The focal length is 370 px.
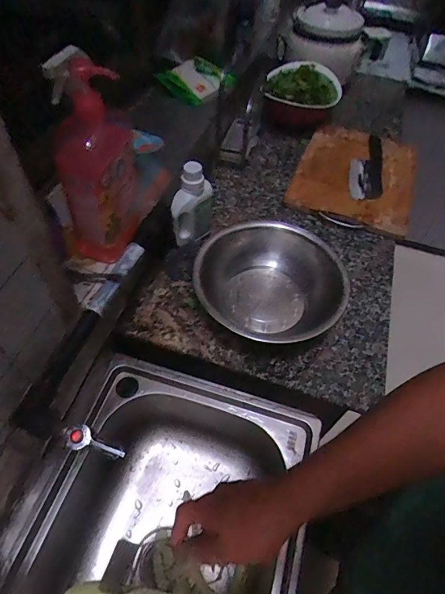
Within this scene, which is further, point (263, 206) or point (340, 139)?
point (340, 139)

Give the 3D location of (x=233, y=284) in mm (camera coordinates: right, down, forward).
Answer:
(22, -24, 740)

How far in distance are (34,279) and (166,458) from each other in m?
0.449

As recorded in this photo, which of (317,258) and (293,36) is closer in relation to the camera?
(317,258)

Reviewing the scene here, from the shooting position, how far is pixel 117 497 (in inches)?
26.89

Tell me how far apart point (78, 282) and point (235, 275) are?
0.300 m

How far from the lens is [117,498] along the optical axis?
683mm

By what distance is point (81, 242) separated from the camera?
59.1 centimetres

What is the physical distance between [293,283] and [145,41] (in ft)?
2.218

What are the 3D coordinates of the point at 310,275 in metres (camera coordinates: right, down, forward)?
(0.161, -0.039, 0.679)

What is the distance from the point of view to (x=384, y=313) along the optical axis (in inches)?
28.85

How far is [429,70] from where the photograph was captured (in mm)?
1353

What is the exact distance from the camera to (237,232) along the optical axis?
2.428 ft

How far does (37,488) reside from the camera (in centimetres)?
53.4

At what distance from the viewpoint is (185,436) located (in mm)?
731

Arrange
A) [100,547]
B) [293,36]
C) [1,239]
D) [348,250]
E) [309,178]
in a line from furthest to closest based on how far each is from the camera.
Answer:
[293,36] → [309,178] → [348,250] → [100,547] → [1,239]

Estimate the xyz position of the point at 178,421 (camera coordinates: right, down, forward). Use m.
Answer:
(-0.086, 0.245, 0.733)

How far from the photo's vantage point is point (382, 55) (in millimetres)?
1602

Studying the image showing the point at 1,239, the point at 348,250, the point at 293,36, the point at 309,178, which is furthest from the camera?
the point at 293,36

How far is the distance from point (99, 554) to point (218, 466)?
9.68 inches

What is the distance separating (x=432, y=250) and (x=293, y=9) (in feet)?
4.059

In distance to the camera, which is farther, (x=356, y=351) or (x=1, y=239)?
(x=356, y=351)

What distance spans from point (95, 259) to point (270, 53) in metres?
1.159
